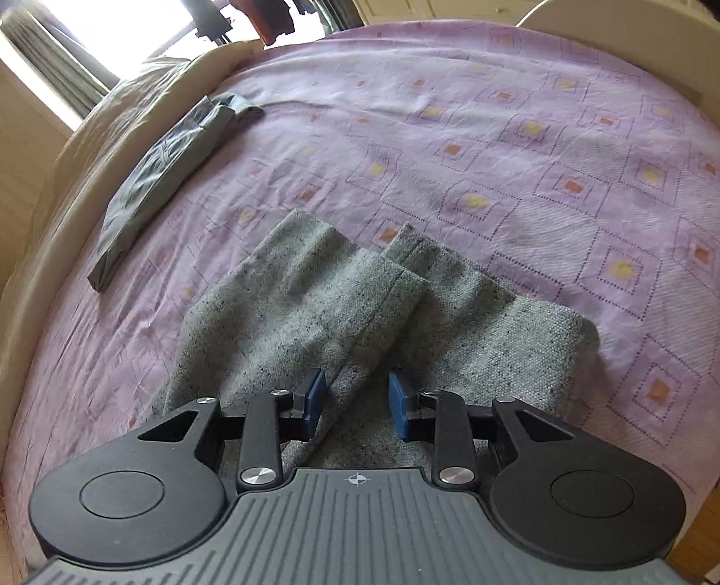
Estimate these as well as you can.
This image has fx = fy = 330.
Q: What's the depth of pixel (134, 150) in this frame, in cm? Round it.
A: 54 centimeters
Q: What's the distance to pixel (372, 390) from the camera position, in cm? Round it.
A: 13 centimeters
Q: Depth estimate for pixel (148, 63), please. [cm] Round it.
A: 85 centimeters
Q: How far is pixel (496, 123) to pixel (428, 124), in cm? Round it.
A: 5 centimeters
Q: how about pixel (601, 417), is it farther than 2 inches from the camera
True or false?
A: true
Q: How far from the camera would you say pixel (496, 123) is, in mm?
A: 195 millimeters
